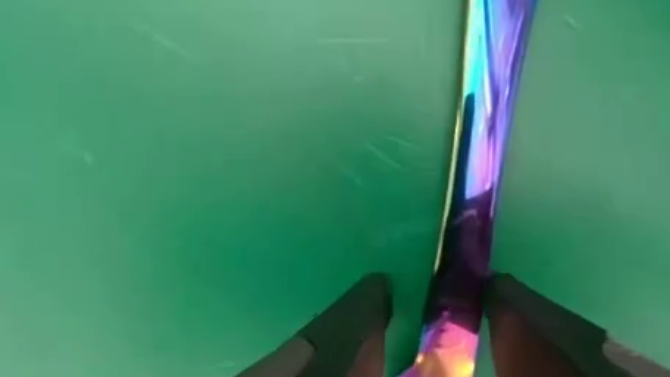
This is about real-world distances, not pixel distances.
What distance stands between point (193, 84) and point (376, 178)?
4.0cm

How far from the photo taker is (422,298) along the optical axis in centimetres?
9.7

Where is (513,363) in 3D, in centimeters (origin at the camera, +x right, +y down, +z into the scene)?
(3.2, 3.2, 8.2)

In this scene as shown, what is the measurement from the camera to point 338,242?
0.320ft

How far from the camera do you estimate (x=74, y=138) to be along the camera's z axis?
0.099 m

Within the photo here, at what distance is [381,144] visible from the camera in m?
0.095

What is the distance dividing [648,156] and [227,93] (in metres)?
0.086

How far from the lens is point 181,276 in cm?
10.1

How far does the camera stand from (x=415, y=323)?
9.6 cm

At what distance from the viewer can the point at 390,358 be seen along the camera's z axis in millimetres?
98

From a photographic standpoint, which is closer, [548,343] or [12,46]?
[548,343]

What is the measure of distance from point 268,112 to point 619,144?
0.071 meters

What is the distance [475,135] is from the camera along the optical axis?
90 millimetres

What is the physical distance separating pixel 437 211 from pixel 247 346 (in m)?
0.049

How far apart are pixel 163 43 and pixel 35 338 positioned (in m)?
0.066

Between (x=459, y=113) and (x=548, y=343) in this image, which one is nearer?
(x=548, y=343)

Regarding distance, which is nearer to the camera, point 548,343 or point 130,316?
point 548,343

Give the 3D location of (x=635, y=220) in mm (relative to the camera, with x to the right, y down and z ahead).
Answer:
(63, 7, 92)

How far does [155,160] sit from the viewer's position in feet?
0.323

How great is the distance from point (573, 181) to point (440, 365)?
0.156 ft

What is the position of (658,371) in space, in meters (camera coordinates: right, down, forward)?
(0.043, 0.025, 0.058)
